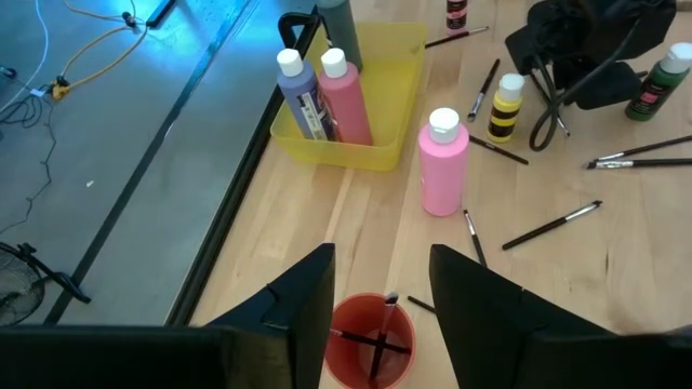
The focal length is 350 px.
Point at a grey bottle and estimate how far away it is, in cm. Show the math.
Position in the image: (342, 36)
Edge pixels: (328, 38), (355, 32)
Size in the image = sqrt((355 - 328)^2 + (38 - 32)^2) = 28 px
Physical size ≈ 4.4 cm
Depth = focal length * physical size / size in the image = 350 * 4.4 / 28 = 55.0 cm
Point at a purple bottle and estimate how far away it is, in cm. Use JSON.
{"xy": [296, 79], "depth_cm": 43.3}
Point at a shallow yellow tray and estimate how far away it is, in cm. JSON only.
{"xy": [393, 42], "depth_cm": 59.2}
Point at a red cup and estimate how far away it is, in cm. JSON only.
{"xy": [359, 311], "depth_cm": 33.2}
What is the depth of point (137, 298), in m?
1.46
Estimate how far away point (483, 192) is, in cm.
46.1
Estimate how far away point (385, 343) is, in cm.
34.5
